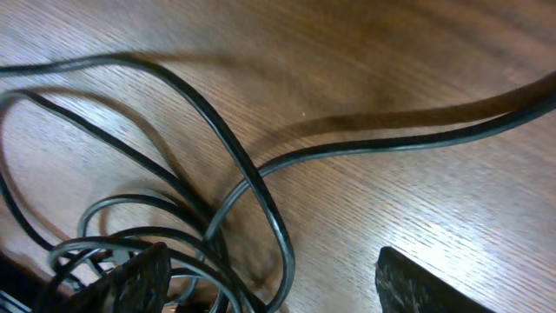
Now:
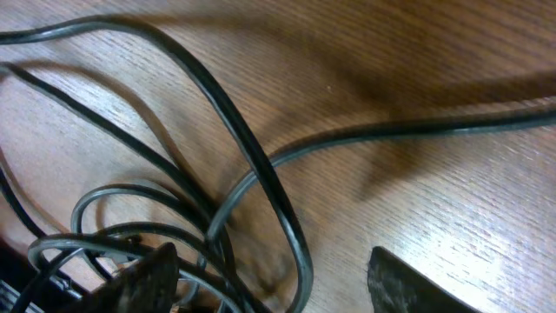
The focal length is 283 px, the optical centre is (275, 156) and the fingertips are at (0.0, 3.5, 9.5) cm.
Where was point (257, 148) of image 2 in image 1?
[248, 161]
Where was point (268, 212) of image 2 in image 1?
[257, 214]
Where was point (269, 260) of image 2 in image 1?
[259, 256]
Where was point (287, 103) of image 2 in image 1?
[271, 125]
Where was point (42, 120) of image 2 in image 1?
[51, 138]
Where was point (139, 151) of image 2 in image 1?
[143, 165]
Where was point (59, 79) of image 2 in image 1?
[71, 103]
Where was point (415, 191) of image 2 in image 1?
[373, 194]
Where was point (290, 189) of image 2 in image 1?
[275, 195]
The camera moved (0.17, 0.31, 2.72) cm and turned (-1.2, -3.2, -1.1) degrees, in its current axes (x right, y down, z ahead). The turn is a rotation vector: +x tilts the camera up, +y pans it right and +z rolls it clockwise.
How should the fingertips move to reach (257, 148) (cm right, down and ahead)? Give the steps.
Match in image 1: (248, 161)
Lens distortion: small
With the camera's turn undone = (248, 161) rotated by (1.2, 3.2, 1.1) degrees = (264, 155)
Disparity in x = 264 - 257 = 7 px, too small to triangulate
Estimated depth ≈ 8.6 cm
Right of the camera = (x - centre x) · depth / focal length = (257 - 275) · 8.6 / 283 = -0.5 cm
Down from the camera = (y - centre y) · depth / focal length = (148 - 156) · 8.6 / 283 = -0.2 cm
From the fingertips = (right, down, depth) - fingertips = (-0.5, -0.2, 8.6) - (0.0, 3.5, 9.5) = (-0.5, -3.7, -0.9) cm
Would closing now pinch that exact spot? no
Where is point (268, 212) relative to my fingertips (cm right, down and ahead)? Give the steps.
Match in image 1: (257, 214)
Lens distortion: small
With the camera's turn undone = (257, 214) rotated by (1.2, 3.2, 1.1) degrees = (272, 208)
Disparity in x = 272 - 268 = 4 px, too small to triangulate
Estimated depth ≈ 13.5 cm
Right of the camera = (x - centre x) · depth / focal length = (268 - 275) · 13.5 / 283 = -0.3 cm
Down from the camera = (y - centre y) · depth / focal length = (212 - 156) · 13.5 / 283 = 2.7 cm
From the fingertips = (right, down, depth) - fingertips = (-0.3, 2.7, 13.5) - (0.0, 3.5, 9.5) = (-0.3, -0.8, 4.0) cm
Would closing now pinch that exact spot? no
